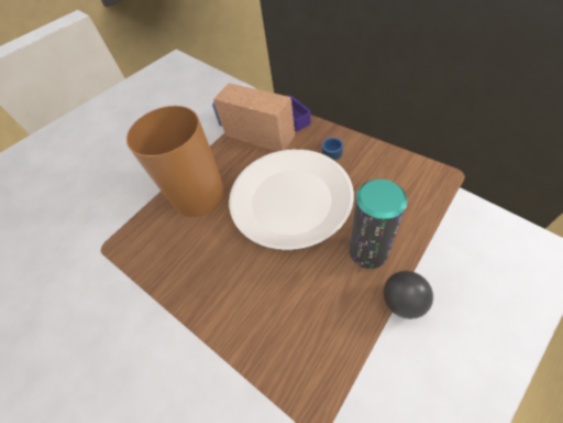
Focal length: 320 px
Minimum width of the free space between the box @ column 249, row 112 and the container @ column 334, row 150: 0.065 meters
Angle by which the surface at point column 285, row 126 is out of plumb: 0 deg
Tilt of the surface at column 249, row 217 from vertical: 63 deg
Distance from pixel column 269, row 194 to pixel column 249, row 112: 0.144 meters
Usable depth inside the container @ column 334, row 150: 0.016 meters
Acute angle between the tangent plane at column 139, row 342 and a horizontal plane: 0 deg
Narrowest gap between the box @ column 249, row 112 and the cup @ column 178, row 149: 0.095 meters
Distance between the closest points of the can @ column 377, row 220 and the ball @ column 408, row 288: 0.024 meters
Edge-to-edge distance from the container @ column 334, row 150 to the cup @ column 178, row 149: 0.182 meters
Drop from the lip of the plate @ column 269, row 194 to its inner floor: 0.016 meters
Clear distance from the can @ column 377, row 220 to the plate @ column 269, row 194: 0.022 meters
